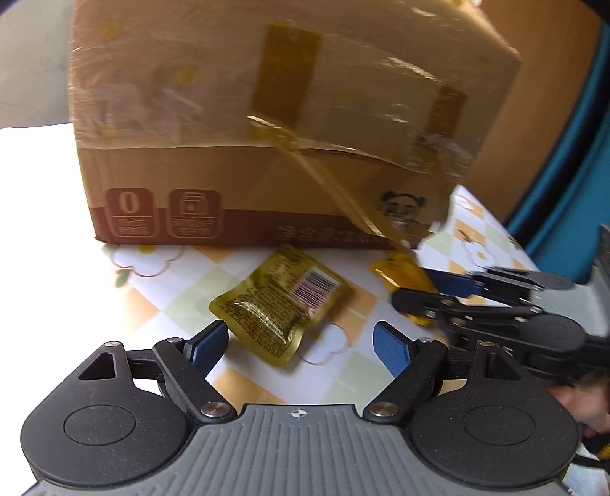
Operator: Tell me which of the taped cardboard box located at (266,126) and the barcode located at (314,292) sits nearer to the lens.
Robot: the taped cardboard box
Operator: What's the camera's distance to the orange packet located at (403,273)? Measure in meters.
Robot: about 0.224 meters
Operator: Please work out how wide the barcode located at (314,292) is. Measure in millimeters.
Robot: about 23 millimeters
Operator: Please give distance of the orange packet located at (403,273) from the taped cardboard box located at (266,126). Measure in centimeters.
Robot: about 15.6 centimeters
